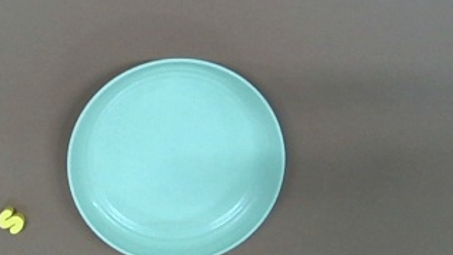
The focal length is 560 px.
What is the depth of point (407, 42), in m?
0.517
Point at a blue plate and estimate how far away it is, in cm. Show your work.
Position in the image: (176, 158)
Opposite edges: (67, 161), (283, 161)
Size in pixels = 283 - 67 = 216 px
Physical size ≈ 19.8 cm
Distance = focal length · physical size / size in pixels = 560 · 19.8 / 216 = 51.3 cm
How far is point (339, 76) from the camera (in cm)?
52.0
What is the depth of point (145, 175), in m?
0.528
